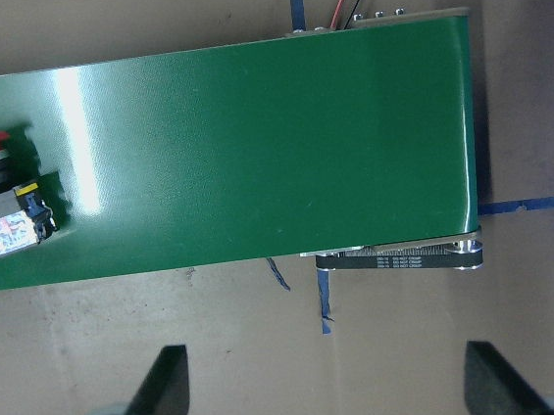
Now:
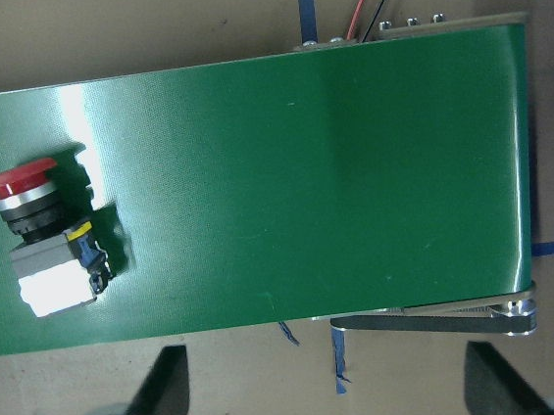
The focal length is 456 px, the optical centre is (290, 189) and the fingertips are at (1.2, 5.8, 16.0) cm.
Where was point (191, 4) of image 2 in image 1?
[202, 1]
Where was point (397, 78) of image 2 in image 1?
[366, 59]
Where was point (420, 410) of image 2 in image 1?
[393, 347]
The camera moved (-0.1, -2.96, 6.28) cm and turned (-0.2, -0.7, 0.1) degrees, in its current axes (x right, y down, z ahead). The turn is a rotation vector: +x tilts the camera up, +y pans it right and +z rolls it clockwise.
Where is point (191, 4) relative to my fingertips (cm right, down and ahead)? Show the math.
Match in image 1: (202, 1)
Lens distortion: small
With the camera's turn undone = (202, 1) rotated by (0.2, 0.7, -0.1) degrees = (207, 0)
Parallax in x = 207 - 191 = 16 px
Pixels from centre = 207 - 290 = -83 px
Depth = (focal length * move right - pixels from centre * move ahead) / parallax = (456 * (-0.1) - (-83) * 6.28) / 16 = (-45.6 - (-521.24)) / 16 = 475.64 / 16 = 29.7 cm
Right of the camera = (x - centre x) * depth / focal length = (191 - 290) * 29.7 / 456 = -6.4 cm
Down from the camera = (y - centre y) * depth / focal length = (4 - 189) * 29.7 / 456 = -12.0 cm
Offset = (right, down, depth) - fingertips = (-6.4, -12.0, 29.7) - (1.2, 5.8, 16.0) = (-7.6, -17.8, 13.7) cm
Would closing now pinch that exact spot? no
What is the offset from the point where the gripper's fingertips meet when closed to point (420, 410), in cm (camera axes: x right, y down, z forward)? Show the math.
Match in image 1: (393, 347)
Lens distortion: small
With the camera's turn undone = (393, 347) rotated by (0.2, 0.7, -0.1) degrees = (399, 345)
Parallax in y = 345 - 410 = -65 px
Pixels from centre = 345 - 189 = 156 px
Depth = (focal length * move down - pixels from centre * move ahead) / parallax = (456 * (-2.96) - 156 * 6.28) / (-65) = (-1349.76 - 979.68) / (-65) = -2329.44 / (-65) = 35.8 cm
Right of the camera = (x - centre x) * depth / focal length = (420 - 290) * 35.8 / 456 = 10.2 cm
Down from the camera = (y - centre y) * depth / focal length = (410 - 189) * 35.8 / 456 = 17.4 cm
Offset = (right, down, depth) - fingertips = (10.2, 17.4, 35.8) - (1.2, 5.8, 16.0) = (9.0, 11.6, 19.8) cm
Would closing now pinch that exact spot? no
